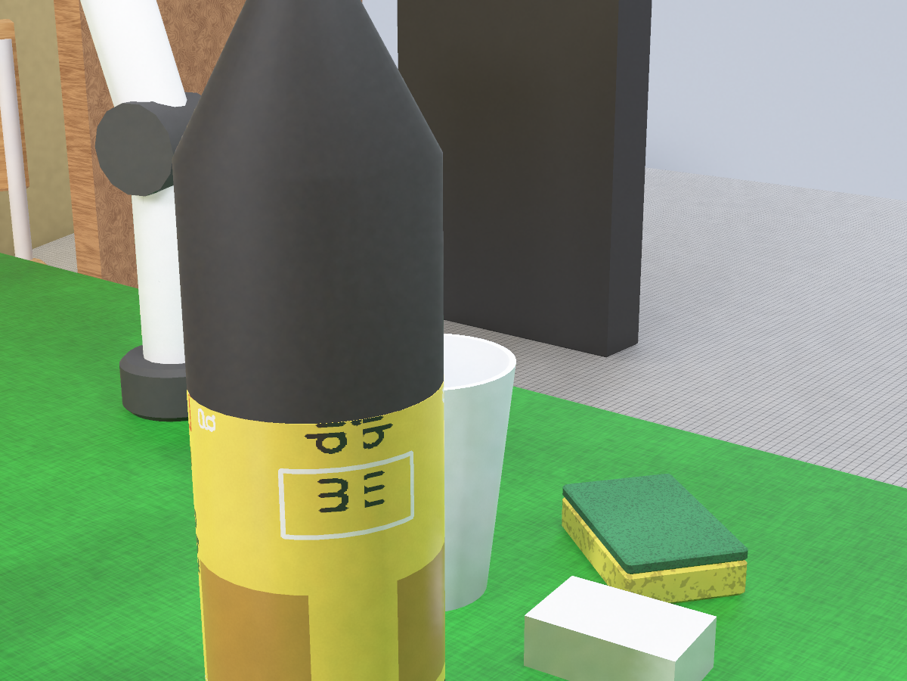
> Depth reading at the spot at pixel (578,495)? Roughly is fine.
About 27 inches
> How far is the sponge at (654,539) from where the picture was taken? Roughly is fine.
About 25 inches
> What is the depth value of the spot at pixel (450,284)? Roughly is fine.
About 137 inches
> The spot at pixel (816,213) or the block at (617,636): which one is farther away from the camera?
The spot at pixel (816,213)
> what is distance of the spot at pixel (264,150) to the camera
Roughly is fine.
About 16 inches
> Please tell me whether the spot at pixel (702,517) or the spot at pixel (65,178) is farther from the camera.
The spot at pixel (65,178)
